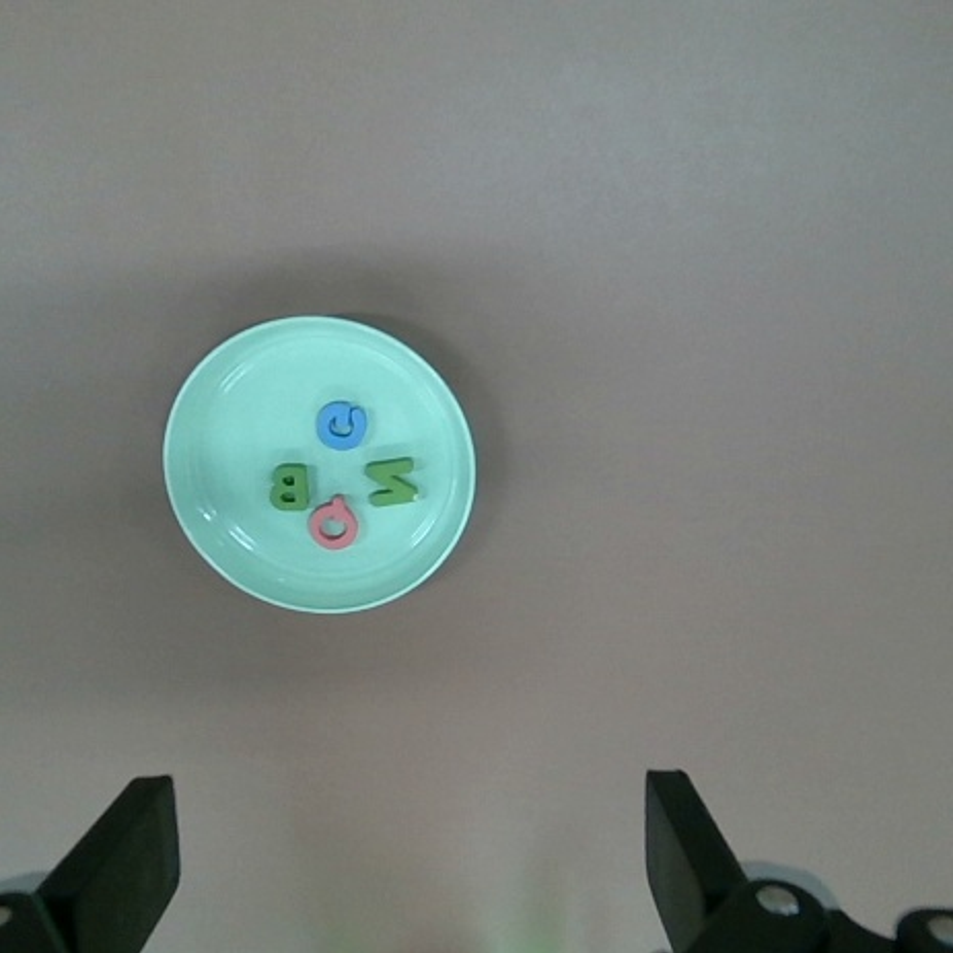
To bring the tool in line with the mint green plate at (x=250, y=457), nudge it left.
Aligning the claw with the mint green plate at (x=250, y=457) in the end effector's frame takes 12.7 cm to the left and 4.3 cm up.
